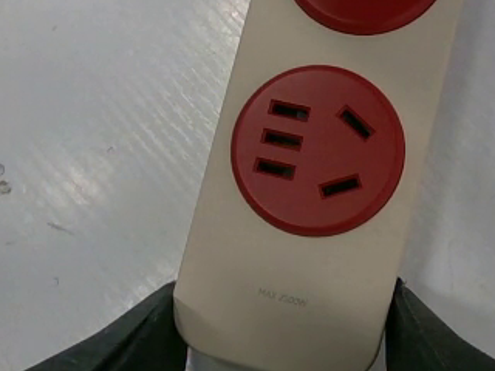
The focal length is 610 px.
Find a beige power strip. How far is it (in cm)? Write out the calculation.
Position in the image: (285, 305)
Opposite edges: (232, 78), (432, 129)
Apparent span = √((432 − 232)² + (129 − 78)²) = 206 px
True span ≈ 4.5 cm
Distance = focal length × true span / apparent span = 610 × 4.5 / 206 = 13.3 cm
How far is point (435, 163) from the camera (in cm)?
15.6
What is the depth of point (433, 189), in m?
0.15
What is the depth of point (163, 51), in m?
0.17
